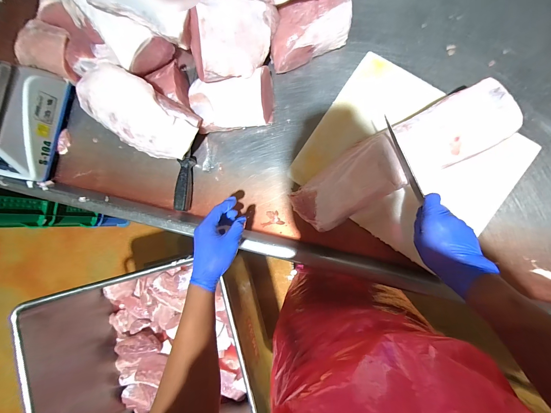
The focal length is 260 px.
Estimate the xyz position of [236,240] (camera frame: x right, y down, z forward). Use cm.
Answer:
(-6.5, 5.8, 43.3)

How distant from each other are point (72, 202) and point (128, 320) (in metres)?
0.764

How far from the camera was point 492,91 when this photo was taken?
432mm

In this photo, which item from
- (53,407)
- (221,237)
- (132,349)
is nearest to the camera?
(221,237)

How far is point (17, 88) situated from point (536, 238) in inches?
43.36

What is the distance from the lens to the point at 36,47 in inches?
23.06

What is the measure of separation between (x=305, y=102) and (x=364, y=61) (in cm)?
13.9

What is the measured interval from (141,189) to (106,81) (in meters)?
0.235

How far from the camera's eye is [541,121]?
501 mm

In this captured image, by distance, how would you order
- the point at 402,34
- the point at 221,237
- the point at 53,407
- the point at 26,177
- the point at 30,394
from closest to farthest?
the point at 221,237 < the point at 402,34 < the point at 26,177 < the point at 30,394 < the point at 53,407

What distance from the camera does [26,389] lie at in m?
0.756

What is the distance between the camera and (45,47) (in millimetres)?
582

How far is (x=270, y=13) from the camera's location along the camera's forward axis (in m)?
0.498

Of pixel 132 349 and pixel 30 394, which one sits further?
pixel 132 349

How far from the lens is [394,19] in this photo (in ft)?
1.821

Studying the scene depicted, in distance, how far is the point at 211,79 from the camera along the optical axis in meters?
0.505

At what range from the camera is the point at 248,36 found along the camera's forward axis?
0.492m

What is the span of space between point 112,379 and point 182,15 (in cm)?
133.4

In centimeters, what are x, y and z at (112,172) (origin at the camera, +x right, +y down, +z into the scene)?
(-40.1, -8.4, 63.1)

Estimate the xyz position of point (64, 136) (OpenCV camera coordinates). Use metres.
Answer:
(-0.531, -0.176, 0.644)

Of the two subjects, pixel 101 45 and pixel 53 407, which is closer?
pixel 101 45

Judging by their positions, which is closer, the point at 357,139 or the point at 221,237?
the point at 221,237

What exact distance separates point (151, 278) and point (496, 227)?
46.56 inches
